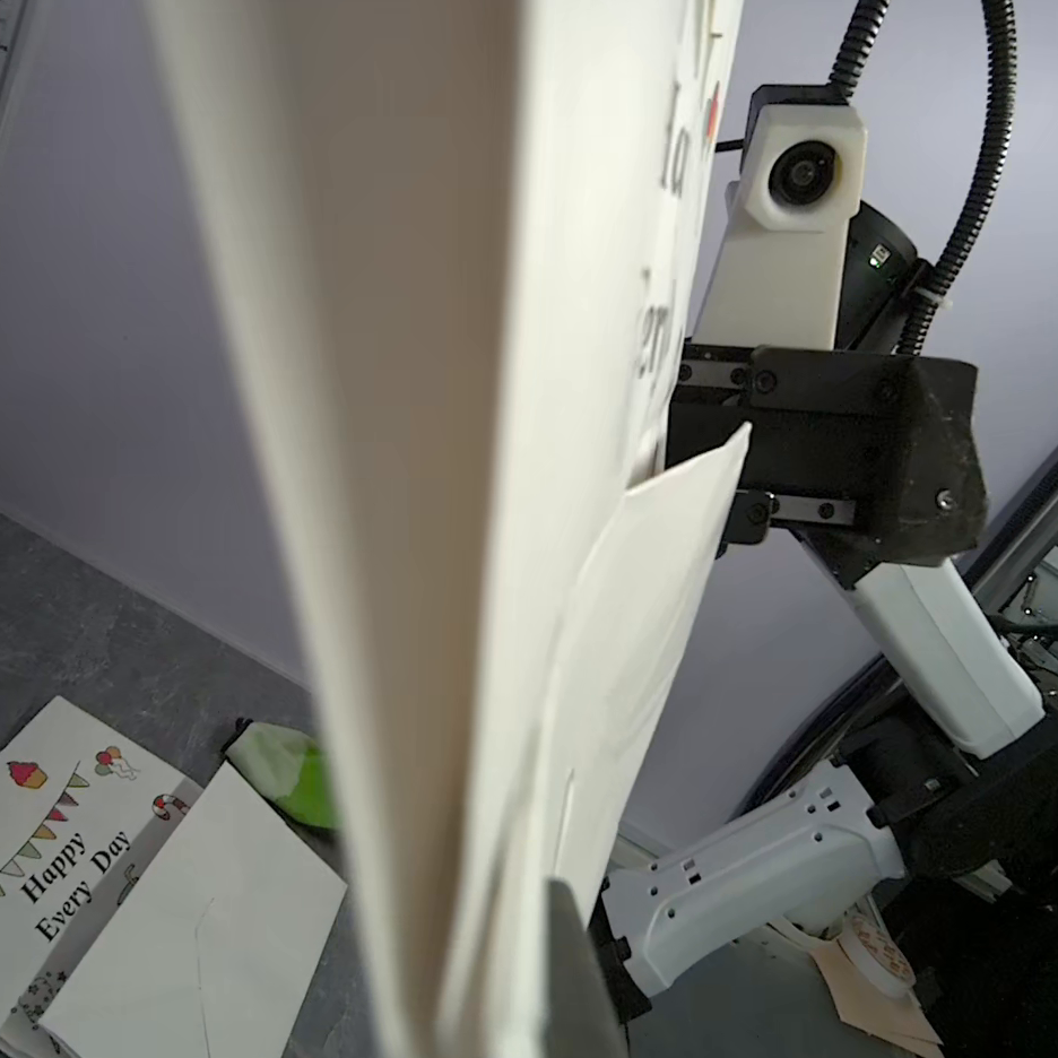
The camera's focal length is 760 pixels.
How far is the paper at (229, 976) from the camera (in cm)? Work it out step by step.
Physical size ≈ 13.5 cm
Edge pixels: (128, 902), (293, 1023)
Size in the image = sqrt((293 - 128)^2 + (1023 - 902)^2) = 205 px
Distance = focal length * physical size / size in the image = 760 * 13.5 / 205 = 50.0 cm
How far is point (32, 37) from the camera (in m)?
0.664
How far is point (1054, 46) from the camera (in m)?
0.613
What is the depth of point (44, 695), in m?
0.616
